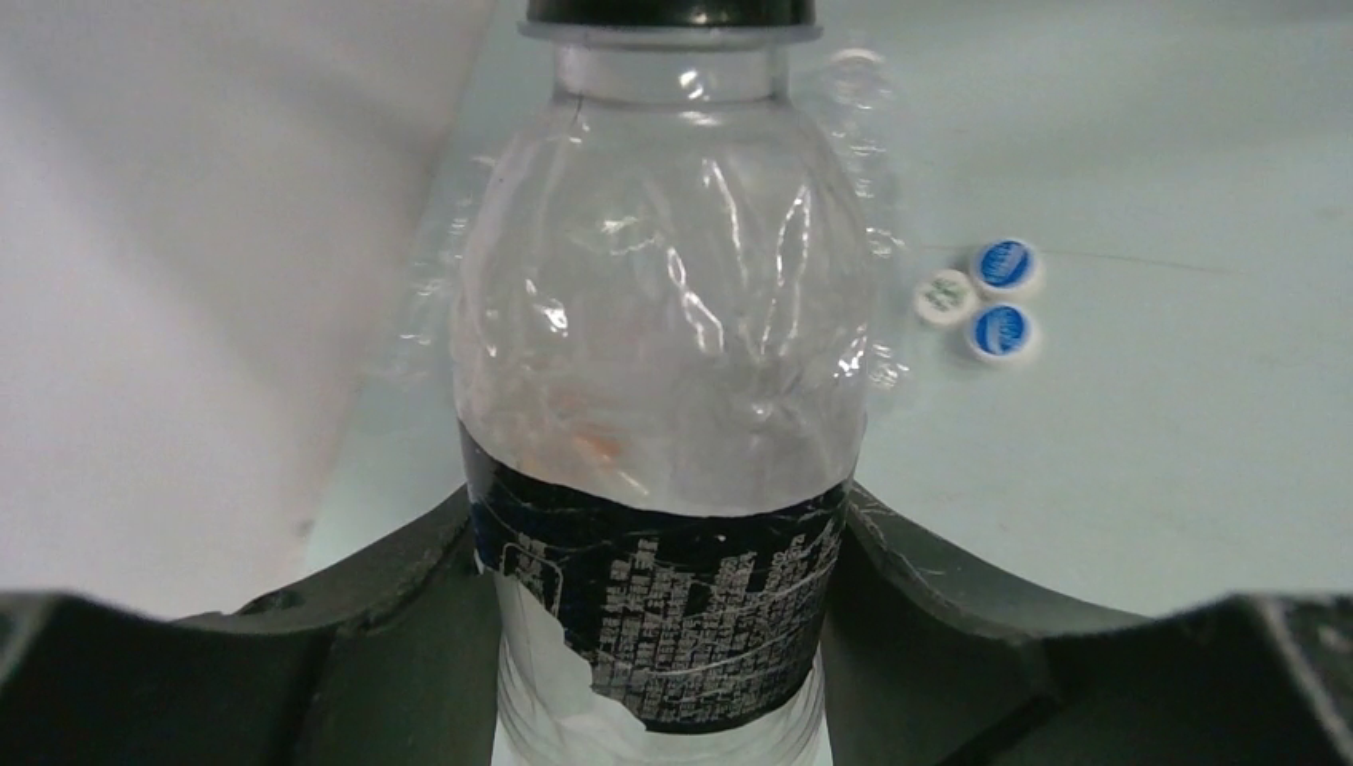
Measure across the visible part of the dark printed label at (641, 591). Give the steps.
Physical size ≈ 4.6 cm
Edges: (500, 572), (823, 617)
Apparent size = √((823 - 500)² + (617 - 572)²) = 326 px
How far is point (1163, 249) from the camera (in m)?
0.307
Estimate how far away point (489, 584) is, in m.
0.099
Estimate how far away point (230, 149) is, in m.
0.531
